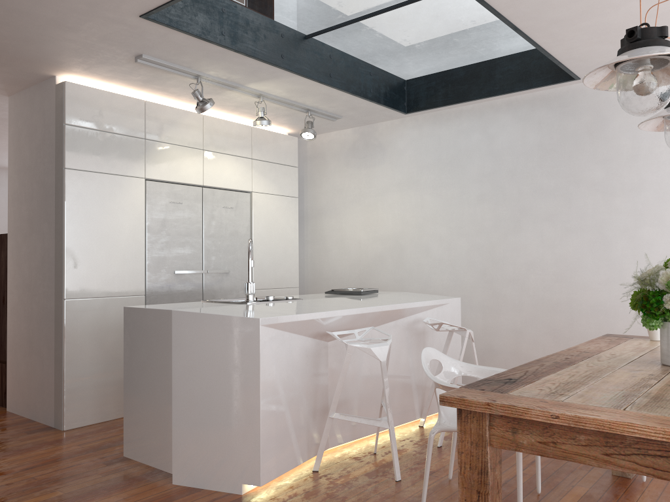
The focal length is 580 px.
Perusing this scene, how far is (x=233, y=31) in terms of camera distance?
3.67 m

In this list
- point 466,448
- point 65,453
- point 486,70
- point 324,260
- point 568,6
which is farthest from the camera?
point 324,260

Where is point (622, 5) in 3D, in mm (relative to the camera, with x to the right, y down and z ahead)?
(1538, -1314, 3104)

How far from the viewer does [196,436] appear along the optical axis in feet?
9.72

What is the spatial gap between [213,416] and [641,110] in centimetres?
231

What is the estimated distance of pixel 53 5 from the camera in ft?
9.99

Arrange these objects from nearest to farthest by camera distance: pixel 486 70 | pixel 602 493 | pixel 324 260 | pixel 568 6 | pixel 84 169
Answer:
pixel 602 493 → pixel 568 6 → pixel 84 169 → pixel 486 70 → pixel 324 260

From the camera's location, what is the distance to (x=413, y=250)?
17.5 feet

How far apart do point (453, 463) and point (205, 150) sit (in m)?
3.29

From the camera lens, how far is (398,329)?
3.90m

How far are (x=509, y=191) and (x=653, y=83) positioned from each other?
2997 mm

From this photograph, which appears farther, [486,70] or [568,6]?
[486,70]

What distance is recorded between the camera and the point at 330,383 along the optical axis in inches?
135

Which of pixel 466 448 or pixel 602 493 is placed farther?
pixel 602 493

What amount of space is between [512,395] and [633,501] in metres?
1.54

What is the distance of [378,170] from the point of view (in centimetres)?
560

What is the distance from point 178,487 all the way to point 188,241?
2333mm

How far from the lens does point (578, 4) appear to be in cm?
308

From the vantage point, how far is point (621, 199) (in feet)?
13.9

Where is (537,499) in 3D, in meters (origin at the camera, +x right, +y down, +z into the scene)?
(0.97, 1.19, 2.77)

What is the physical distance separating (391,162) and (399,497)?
339 cm

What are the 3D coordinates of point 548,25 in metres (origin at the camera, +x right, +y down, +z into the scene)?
(1.24, -1.31, 3.36)

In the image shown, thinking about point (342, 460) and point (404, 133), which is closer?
point (342, 460)
